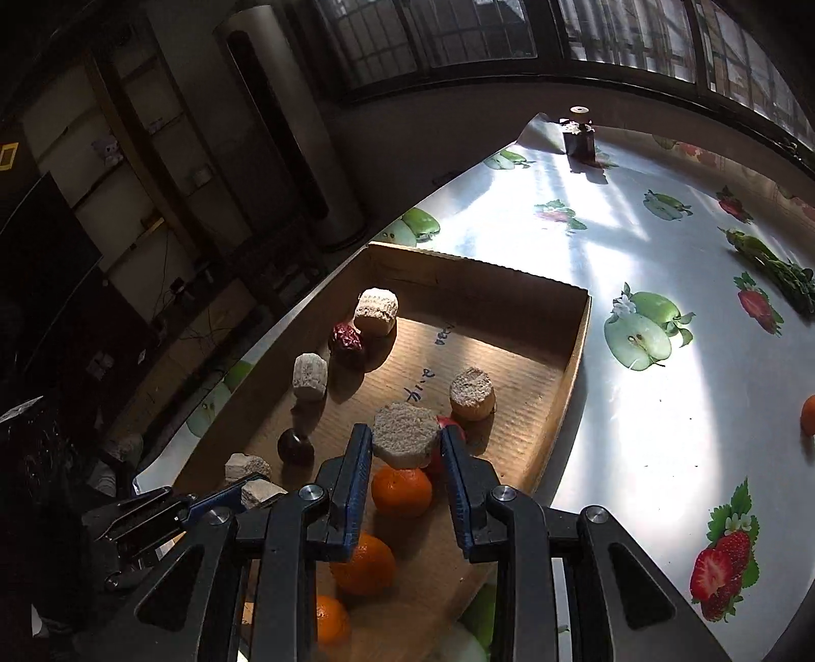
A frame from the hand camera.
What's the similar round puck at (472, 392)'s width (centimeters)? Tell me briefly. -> 2.7 cm
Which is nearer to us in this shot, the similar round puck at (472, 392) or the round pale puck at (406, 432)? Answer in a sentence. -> The round pale puck is closest.
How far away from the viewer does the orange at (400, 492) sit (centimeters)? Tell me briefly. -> Approximately 15.0 cm.
